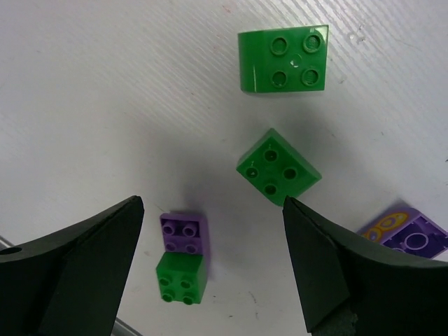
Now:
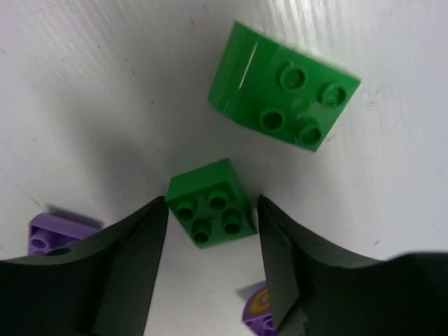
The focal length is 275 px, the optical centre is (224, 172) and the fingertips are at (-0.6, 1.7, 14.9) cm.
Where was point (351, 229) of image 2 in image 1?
[408, 153]
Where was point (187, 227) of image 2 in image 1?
[256, 183]
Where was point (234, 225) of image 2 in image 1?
[291, 171]
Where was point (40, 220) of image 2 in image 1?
[165, 215]
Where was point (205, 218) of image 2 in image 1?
[267, 171]
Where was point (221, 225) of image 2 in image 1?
[281, 174]
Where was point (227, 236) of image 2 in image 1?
[289, 181]
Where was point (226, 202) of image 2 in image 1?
[277, 154]
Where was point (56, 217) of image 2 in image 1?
[174, 212]
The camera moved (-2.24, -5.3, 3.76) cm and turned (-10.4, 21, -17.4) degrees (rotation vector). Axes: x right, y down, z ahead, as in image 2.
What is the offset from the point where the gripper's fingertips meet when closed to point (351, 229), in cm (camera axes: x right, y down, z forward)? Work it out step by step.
In image 1: (408, 153)
Lens distortion: small
Corrected for the turn = (408, 153) rotated by (10.4, -21, 17.4) degrees = (293, 144)
Shift in y = 144 - 229 = -85 px
Pixels from centre = 144 - 172 = -28 px
Depth = (focal length × move down - pixels from centre × move ahead) / shift = (275 × (-5.3) - (-28) × 3.76) / (-85) = (-1457.5 - (-105.28)) / (-85) = -1352.22 / (-85) = 15.9 cm
Right of the camera = (x - centre x) × depth / focal length = (351 - 224) × 15.9 / 275 = 7.3 cm
Down from the camera = (y - centre y) × depth / focal length = (229 - 172) × 15.9 / 275 = 3.3 cm
Offset = (right, down, depth) - fingertips = (7.3, 3.3, 15.9) - (-0.6, 1.7, 14.9) = (7.9, 1.6, 1.0) cm
Is that point where the fingertips would close? no
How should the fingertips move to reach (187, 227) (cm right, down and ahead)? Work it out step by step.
In image 1: (256, 183)
Lens distortion: small
Corrected for the turn = (256, 183) rotated by (10.4, -21, 17.4) degrees = (158, 126)
Shift in y = 126 - 227 = -101 px
Pixels from centre = 126 - 172 = -46 px
Depth = (focal length × move down - pixels from centre × move ahead) / shift = (275 × (-5.3) - (-46) × 3.76) / (-101) = (-1457.5 - (-172.96)) / (-101) = -1284.54 / (-101) = 12.7 cm
Right of the camera = (x - centre x) × depth / focal length = (187 - 224) × 12.7 / 275 = -1.7 cm
Down from the camera = (y - centre y) × depth / focal length = (227 - 172) × 12.7 / 275 = 2.5 cm
Offset = (right, down, depth) - fingertips = (-1.7, 2.5, 12.7) - (-0.6, 1.7, 14.9) = (-1.1, 0.8, -2.2) cm
Is that point where the fingertips would close? maybe
